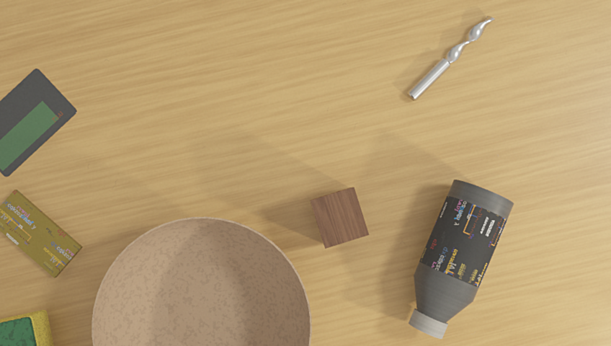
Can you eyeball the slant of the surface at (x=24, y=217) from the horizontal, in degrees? 0
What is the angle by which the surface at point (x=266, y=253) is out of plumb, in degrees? 36
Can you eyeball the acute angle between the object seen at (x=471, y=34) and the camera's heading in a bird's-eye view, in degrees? 47
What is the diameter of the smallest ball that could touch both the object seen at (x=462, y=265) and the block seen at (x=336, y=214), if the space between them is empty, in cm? 5
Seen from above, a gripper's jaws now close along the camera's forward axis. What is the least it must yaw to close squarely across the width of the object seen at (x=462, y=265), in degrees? 67
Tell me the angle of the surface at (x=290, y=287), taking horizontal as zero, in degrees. 55
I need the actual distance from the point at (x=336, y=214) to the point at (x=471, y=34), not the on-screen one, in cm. 20
